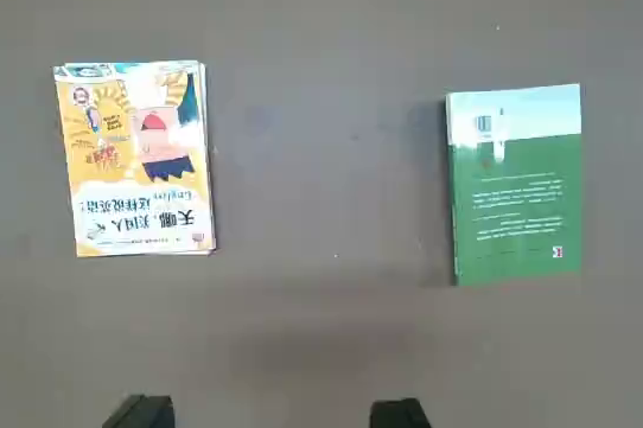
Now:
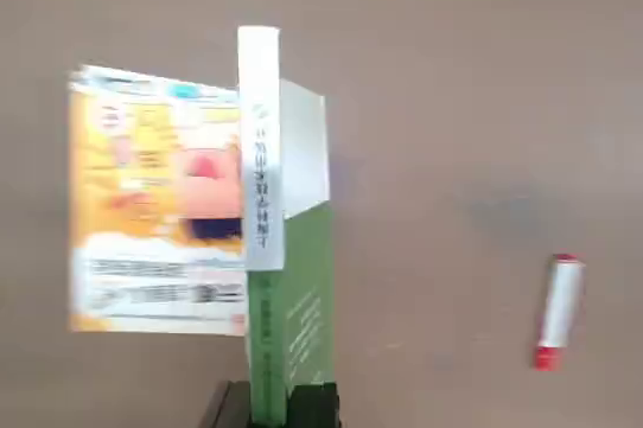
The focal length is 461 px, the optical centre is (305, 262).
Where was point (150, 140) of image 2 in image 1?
[112, 108]
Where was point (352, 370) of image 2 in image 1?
[303, 278]
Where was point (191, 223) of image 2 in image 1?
[150, 166]
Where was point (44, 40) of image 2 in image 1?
[37, 52]
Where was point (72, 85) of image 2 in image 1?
[55, 77]
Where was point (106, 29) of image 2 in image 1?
[76, 35]
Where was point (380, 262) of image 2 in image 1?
[310, 182]
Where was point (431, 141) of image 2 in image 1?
[334, 76]
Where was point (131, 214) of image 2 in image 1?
[106, 164]
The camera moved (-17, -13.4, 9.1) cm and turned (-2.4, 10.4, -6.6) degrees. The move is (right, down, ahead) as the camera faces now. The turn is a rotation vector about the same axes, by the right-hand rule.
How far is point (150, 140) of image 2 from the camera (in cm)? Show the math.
Same point in image 1: (112, 108)
Lens distortion: small
Without the rotation = (112, 108) rotated by (2.4, -10.4, 6.6) degrees = (23, 41)
Disparity in x = 23 - 150 = -127 px
Pixels from centre = 23 - 305 = -282 px
Depth = (focal length · move right - pixels from centre · move ahead) / disparity = (461 · (-17) - (-282) · 9.1) / (-127) = (-7837 - (-2566.2)) / (-127) = -5270.8 / (-127) = 41.5 cm
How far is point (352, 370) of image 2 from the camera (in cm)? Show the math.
Same point in image 1: (303, 278)
Lens distortion: small
Without the rotation = (303, 278) rotated by (2.4, -10.4, 6.6) degrees = (218, 254)
Disparity in x = 218 - 352 = -134 px
Pixels from centre = 218 - 305 = -87 px
Depth = (focal length · move right - pixels from centre · move ahead) / disparity = (461 · (-17) - (-87) · 9.1) / (-134) = (-7837 - (-791.7)) / (-134) = -7045.3 / (-134) = 52.6 cm
